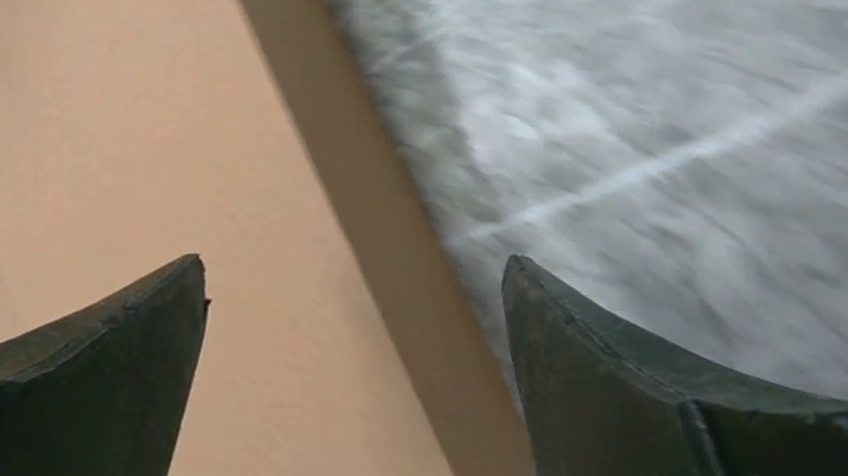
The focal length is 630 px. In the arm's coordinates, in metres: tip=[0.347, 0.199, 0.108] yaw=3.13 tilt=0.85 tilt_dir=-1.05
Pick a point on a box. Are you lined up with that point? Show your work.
Box: at (149, 100)
Spot straight below the gripper: (490, 205)
Offset right in the picture ≈ -0.102 m
Offset up in the picture ≈ 0.038 m
Picture right, in the arm's axes = (cos(yaw), sin(yaw)) = (cos(3.13), sin(3.13)) = (-1.000, 0.012)
Picture up, in the arm's axes = (-sin(yaw), cos(yaw)) = (-0.012, -1.000)
Move = offset right × picture right + offset up × picture up = -0.102 × (-1.000, 0.012) + 0.038 × (-0.012, -1.000) = (0.102, -0.039) m
Target = tip + move = (0.347, 0.199) + (0.102, -0.039) = (0.449, 0.160) m
Distance to move = √(0.102² + (-0.039)²) = 0.109 m
Lined up (within 0.02 m)? 0.109 ≥ 0.02, so no
